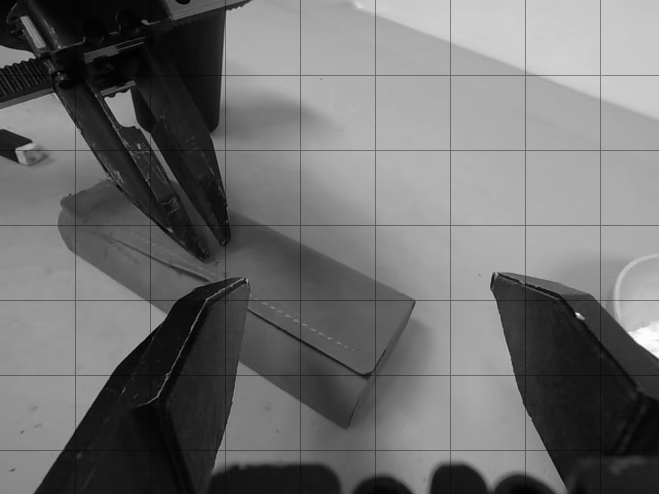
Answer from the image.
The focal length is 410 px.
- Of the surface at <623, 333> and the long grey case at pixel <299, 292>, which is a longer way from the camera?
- the long grey case at pixel <299, 292>
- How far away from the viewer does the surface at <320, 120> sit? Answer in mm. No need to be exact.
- 288mm
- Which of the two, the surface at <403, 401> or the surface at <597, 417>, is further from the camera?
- the surface at <403, 401>
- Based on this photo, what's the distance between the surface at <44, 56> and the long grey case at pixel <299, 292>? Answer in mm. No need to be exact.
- 100mm
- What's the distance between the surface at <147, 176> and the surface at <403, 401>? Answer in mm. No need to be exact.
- 111mm
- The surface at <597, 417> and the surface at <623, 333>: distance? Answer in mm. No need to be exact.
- 14mm
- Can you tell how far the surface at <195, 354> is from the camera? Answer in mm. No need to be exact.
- 67mm
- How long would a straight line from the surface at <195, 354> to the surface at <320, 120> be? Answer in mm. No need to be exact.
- 246mm
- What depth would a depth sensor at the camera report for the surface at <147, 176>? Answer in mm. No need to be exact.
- 125mm
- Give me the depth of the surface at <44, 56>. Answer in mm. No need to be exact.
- 114mm
